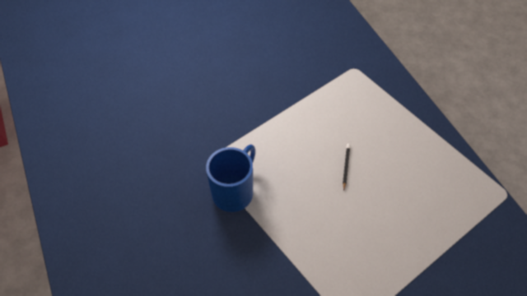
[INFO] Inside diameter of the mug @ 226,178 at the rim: 0.069 m
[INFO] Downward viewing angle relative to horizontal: 55 deg
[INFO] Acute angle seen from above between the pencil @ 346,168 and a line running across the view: 80 deg
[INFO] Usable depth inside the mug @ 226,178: 0.084 m
